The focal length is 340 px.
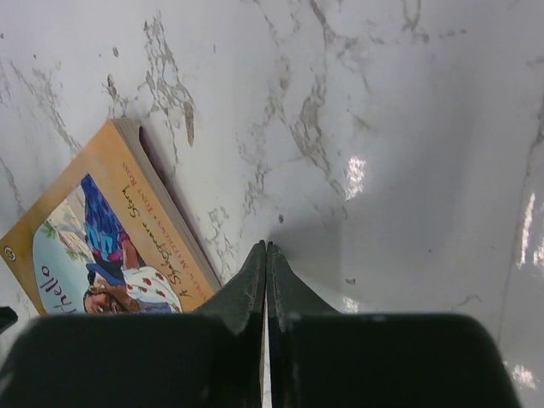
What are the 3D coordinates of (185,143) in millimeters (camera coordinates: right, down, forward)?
(-42, -29, 165)

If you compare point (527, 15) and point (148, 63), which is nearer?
point (527, 15)

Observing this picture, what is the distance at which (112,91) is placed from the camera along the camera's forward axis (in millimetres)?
182

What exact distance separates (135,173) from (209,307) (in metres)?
0.109

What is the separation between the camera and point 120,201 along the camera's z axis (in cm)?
17.9

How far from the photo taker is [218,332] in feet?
0.125

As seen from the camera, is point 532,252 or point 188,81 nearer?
point 532,252

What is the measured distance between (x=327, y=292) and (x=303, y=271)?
0.044 ft

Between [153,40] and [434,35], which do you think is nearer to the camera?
[434,35]

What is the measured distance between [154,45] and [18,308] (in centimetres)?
29.6

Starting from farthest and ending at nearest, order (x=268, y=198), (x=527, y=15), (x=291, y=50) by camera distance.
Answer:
(x=268, y=198) → (x=291, y=50) → (x=527, y=15)

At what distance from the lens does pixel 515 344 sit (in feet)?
0.368

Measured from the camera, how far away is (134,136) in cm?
16.8

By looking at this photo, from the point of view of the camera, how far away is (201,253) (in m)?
0.172

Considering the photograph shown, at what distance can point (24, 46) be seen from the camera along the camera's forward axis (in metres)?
0.214

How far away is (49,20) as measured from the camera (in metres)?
0.196

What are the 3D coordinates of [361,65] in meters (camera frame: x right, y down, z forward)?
(0.031, -0.048, 0.117)

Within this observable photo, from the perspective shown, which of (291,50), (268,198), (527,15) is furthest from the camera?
(268,198)

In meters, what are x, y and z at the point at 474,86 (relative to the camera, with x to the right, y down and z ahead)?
(0.062, -0.036, 0.102)

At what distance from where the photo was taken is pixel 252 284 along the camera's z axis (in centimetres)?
9.7

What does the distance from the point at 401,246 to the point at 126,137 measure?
5.34 inches

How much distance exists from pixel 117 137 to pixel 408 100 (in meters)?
0.132

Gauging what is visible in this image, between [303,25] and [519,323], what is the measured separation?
5.03 inches
